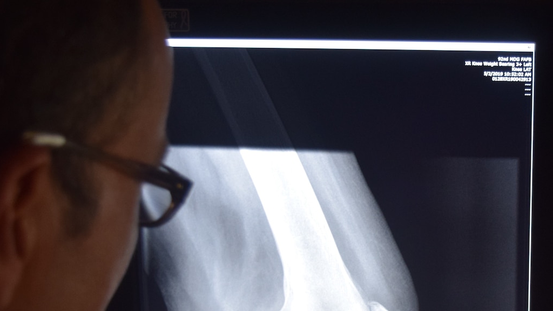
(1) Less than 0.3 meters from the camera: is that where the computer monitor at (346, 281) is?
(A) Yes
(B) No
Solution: B
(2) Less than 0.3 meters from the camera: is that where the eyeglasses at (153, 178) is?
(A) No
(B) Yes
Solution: A
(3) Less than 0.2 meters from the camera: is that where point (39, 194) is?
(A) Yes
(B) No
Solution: B
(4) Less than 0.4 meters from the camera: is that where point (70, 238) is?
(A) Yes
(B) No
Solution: B
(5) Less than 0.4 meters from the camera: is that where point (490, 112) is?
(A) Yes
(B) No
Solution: B
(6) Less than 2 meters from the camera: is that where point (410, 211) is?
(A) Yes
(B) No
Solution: A
